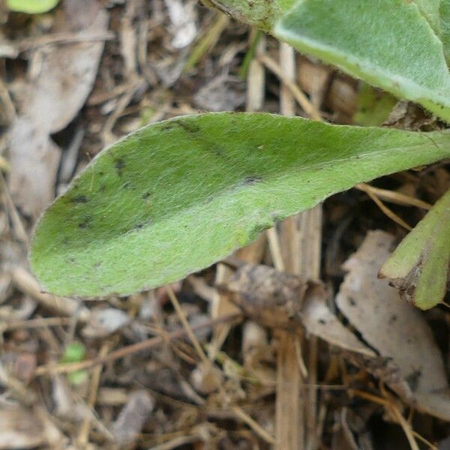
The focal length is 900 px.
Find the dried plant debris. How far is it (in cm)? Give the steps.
Position in the image: (268, 295)
Edges: (229, 279), (301, 309)
Size in the image = √((301 − 229)² + (309 − 279)²) = 78 px
Real size ≈ 1.5 cm
Distance from the camera = focal length × real size ÷ size in the image = 900 × 1.5 ÷ 78 = 17.3 cm
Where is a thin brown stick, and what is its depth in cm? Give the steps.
Position in the image: (130, 348)
Edges: (36, 375), (240, 315)
Size in the image = √((240 − 36)² + (375 − 315)²) = 213 px
Real size ≈ 4.7 cm
Distance from the camera = focal length × real size ÷ size in the image = 900 × 4.7 ÷ 213 = 19.9 cm
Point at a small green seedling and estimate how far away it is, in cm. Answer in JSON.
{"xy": [75, 357], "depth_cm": 20.6}
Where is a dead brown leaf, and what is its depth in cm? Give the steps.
Position in the image: (393, 325)
Edges: (355, 253), (445, 418)
Size in the image = √((445 − 355)² + (418 − 253)²) = 188 px
Real size ≈ 3.4 cm
Distance from the camera = focal length × real size ÷ size in the image = 900 × 3.4 ÷ 188 = 16.3 cm
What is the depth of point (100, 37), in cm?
22.1
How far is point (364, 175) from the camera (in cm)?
14.6
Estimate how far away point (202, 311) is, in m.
0.20
